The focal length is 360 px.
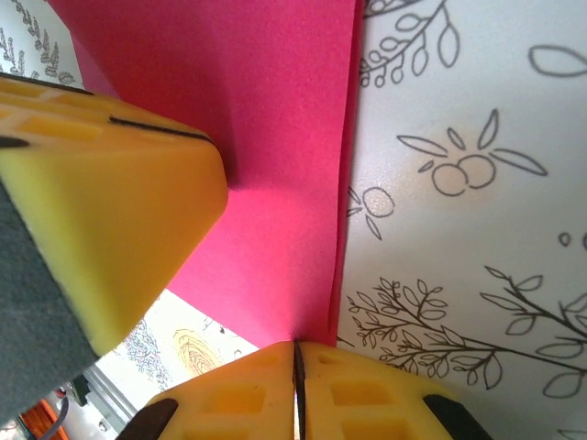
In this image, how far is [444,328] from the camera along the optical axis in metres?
0.063

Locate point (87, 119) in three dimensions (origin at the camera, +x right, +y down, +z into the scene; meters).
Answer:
(-0.039, -0.019, 0.066)

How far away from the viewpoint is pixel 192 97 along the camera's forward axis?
78mm

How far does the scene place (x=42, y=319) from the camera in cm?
5.2

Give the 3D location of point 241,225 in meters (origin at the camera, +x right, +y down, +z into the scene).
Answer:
(-0.013, 0.001, 0.085)

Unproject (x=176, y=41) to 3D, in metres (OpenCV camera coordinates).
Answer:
(-0.025, -0.037, 0.074)

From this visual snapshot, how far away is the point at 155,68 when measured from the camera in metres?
0.081

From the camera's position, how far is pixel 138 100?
91 millimetres

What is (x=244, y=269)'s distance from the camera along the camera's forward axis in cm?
9.2

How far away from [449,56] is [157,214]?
0.166 ft

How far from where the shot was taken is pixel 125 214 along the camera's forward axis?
0.055 metres

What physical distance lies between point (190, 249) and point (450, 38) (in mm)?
56

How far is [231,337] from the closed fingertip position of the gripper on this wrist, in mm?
30

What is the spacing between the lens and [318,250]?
0.073m

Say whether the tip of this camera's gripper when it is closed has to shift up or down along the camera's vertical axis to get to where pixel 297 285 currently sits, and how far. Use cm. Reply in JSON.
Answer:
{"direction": "up", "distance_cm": 2.1}

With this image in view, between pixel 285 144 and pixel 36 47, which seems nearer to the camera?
pixel 285 144

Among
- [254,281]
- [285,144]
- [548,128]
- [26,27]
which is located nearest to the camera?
[548,128]

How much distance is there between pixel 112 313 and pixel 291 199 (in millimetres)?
37

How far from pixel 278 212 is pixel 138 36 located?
0.167 feet

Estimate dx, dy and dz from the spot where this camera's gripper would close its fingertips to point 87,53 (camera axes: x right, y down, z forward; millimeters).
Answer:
(-59, -82, 6)

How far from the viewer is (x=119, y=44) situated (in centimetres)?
8.5

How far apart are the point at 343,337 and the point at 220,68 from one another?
63 millimetres

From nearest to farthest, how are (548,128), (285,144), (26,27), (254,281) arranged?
(548,128), (285,144), (254,281), (26,27)

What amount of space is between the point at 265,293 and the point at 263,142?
1.55 inches

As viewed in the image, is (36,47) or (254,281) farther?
(36,47)

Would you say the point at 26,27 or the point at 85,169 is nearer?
the point at 85,169

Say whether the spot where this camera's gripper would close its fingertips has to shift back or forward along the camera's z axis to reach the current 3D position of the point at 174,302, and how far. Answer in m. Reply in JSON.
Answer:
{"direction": "forward", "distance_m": 0.038}
